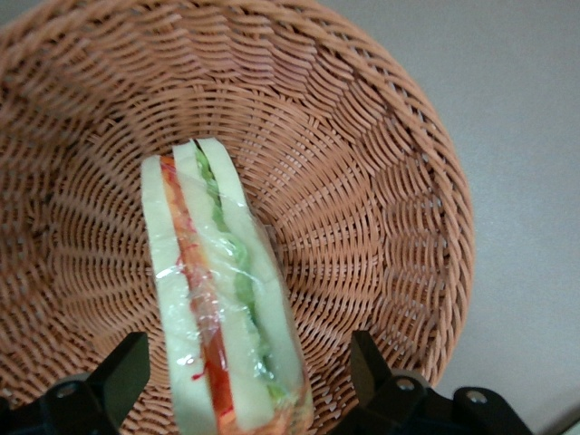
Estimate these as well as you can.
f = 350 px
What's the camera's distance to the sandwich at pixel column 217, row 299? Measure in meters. Around 0.138 meters.
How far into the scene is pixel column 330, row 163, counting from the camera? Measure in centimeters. Roughly 21.4 centimeters from the viewpoint.
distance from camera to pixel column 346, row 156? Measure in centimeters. Its depth is about 21.3 centimeters.
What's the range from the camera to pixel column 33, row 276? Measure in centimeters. About 22.1 centimeters.
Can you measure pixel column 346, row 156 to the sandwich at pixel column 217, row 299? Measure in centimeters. 12.0 centimeters or so.
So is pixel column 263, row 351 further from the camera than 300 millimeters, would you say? No.
